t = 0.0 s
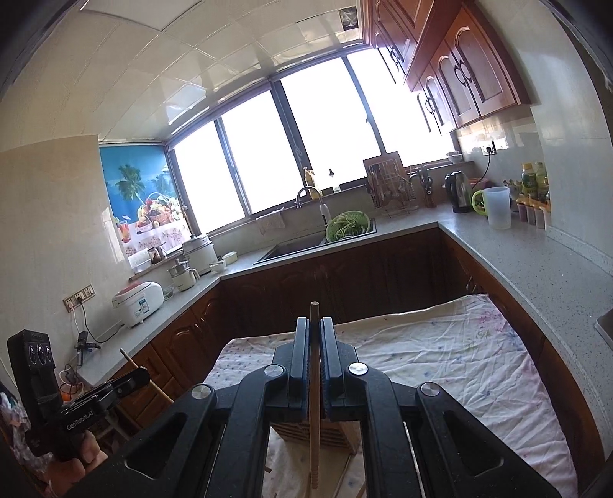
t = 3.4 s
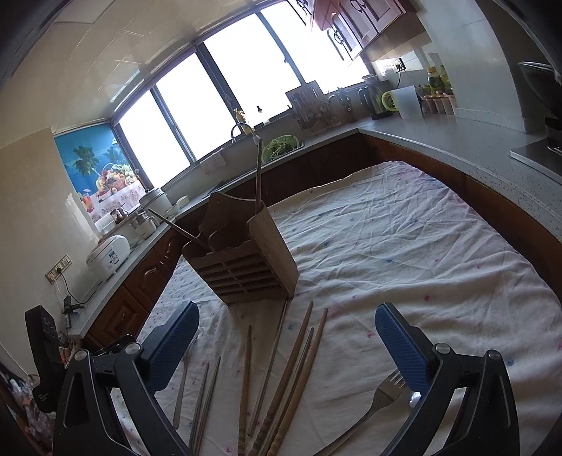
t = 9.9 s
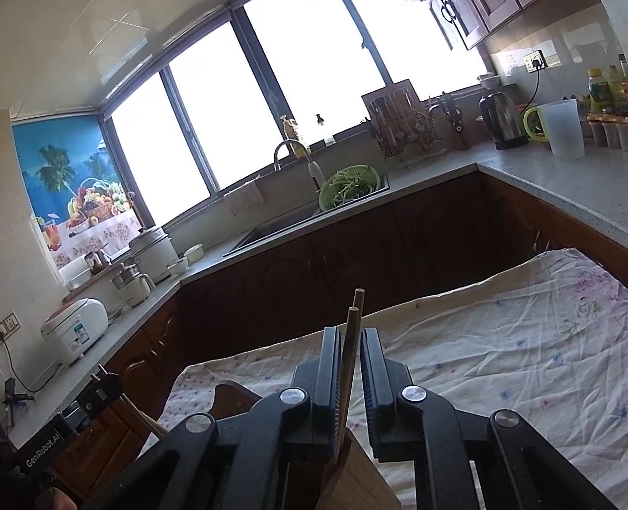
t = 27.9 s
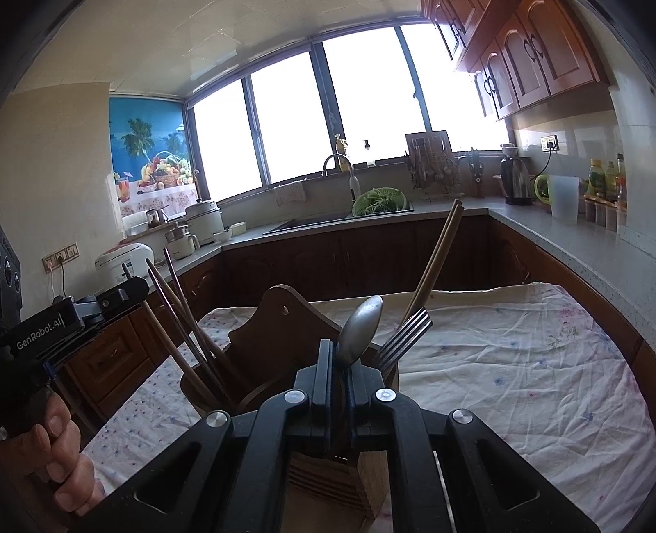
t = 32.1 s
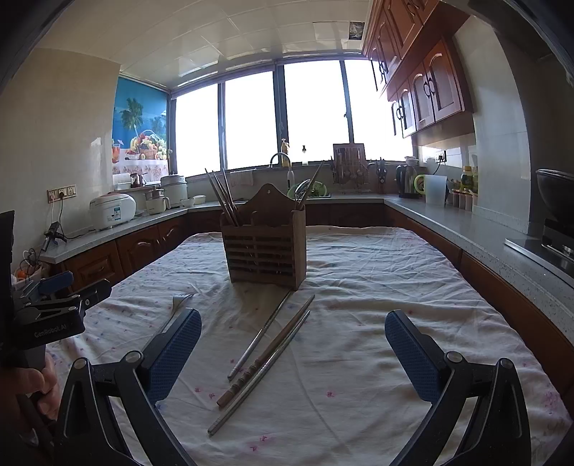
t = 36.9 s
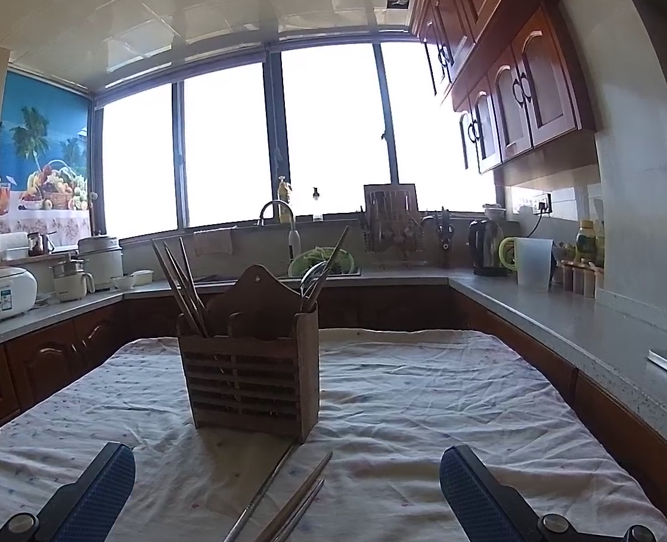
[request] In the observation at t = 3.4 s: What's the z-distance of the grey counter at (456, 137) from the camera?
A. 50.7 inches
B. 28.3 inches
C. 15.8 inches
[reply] C
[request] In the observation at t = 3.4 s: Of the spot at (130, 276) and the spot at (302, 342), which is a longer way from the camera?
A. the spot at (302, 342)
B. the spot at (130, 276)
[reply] B
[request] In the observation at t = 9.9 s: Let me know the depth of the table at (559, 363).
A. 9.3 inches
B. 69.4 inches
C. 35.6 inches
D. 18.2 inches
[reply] A
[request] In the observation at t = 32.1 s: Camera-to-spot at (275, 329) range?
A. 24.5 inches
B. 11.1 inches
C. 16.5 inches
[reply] B
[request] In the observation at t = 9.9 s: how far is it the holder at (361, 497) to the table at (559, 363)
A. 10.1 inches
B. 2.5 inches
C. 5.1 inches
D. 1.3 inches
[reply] A
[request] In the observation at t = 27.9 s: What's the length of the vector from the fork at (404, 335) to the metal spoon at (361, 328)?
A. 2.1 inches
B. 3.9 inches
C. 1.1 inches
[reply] C
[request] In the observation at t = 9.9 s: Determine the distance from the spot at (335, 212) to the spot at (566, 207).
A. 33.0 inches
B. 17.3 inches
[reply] A
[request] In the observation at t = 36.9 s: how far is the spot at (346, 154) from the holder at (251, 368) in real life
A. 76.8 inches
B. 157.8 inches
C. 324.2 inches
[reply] A
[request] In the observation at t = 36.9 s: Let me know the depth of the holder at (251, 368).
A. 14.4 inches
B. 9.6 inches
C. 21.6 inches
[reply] A
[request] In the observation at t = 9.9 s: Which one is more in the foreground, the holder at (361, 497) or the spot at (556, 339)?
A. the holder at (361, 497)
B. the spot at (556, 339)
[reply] A
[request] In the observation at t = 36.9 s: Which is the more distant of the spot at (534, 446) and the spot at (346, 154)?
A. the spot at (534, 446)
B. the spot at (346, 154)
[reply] B
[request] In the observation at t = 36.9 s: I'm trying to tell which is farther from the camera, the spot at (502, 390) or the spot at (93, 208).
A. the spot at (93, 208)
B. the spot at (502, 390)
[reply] A
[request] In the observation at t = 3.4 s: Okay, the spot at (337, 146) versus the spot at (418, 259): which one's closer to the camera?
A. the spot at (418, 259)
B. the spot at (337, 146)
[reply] A
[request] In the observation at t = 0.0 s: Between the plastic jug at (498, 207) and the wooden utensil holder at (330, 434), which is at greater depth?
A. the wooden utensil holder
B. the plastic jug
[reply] B
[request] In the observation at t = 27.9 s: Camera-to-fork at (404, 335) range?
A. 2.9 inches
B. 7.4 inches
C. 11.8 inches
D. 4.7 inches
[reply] D
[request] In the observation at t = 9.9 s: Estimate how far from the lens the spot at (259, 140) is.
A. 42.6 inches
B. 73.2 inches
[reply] B
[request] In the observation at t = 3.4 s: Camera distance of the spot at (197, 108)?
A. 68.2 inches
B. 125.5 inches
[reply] A
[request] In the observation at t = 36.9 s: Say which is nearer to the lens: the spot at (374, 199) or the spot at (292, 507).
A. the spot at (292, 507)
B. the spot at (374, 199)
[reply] A
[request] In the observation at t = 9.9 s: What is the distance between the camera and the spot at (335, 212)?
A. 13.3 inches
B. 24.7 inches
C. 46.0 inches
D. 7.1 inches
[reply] C
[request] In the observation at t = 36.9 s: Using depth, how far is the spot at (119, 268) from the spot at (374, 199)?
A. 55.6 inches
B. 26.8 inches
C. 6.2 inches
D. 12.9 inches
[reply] A
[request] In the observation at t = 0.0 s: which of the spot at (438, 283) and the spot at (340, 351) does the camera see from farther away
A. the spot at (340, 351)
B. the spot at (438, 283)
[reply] B
